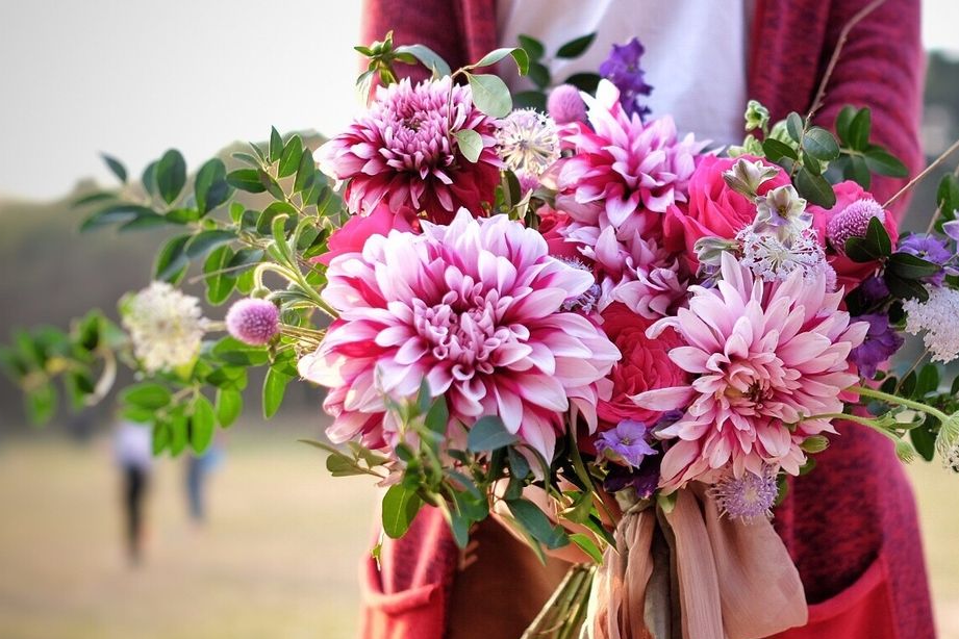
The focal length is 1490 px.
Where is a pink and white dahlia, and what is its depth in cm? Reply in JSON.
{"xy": [461, 333], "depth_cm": 76.8}
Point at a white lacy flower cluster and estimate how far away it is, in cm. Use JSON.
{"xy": [779, 232], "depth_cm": 81.8}
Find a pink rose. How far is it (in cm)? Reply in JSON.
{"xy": [636, 365], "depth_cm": 81.9}
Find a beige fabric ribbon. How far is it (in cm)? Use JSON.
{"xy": [683, 620], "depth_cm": 86.5}
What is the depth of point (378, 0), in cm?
109.5
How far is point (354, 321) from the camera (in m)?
0.769
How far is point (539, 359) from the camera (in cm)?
76.6
